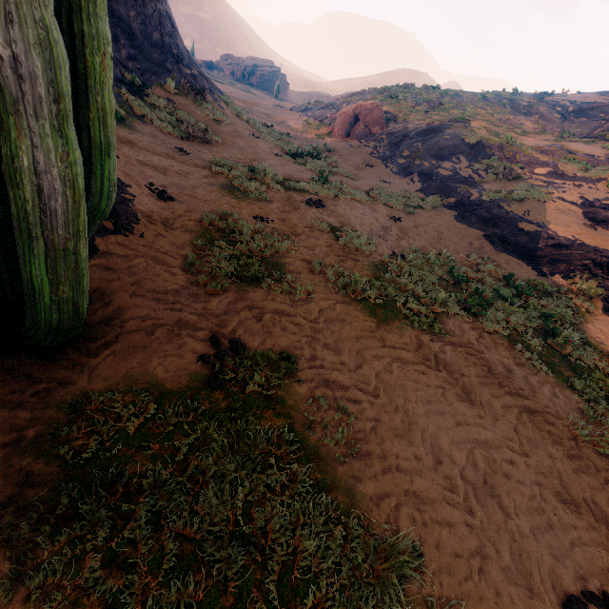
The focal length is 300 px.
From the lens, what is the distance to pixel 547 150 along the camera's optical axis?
17.2 meters

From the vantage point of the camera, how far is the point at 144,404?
275 cm

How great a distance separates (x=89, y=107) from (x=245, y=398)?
2.85 m

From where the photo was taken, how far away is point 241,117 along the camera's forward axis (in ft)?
53.1

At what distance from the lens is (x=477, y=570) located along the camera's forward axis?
8.32 ft

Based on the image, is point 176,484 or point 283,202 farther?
point 283,202

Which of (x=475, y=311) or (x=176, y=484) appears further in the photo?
(x=475, y=311)

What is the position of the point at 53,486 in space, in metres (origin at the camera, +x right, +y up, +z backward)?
(-1.70, -1.23, -2.06)

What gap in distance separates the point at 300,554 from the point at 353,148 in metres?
21.8

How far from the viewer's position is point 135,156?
7246 millimetres

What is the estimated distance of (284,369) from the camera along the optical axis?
353cm

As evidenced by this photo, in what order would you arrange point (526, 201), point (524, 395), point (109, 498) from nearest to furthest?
point (109, 498)
point (524, 395)
point (526, 201)

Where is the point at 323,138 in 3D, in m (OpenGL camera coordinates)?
(1.31, 11.73, -21.52)

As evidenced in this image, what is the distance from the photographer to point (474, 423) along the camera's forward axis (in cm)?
395

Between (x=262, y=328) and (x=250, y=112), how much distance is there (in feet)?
83.1

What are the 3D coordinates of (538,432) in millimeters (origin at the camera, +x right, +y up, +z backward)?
(3213, -1760, -4188)

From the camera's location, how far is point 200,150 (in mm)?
10492

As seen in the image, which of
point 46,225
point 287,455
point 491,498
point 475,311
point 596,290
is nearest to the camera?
point 46,225

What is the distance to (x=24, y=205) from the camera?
1.82 metres

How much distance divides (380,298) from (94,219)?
4.63 metres

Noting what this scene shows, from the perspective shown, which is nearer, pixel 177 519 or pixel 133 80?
pixel 177 519

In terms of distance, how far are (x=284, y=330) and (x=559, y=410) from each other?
448cm

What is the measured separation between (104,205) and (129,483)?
92.8 inches
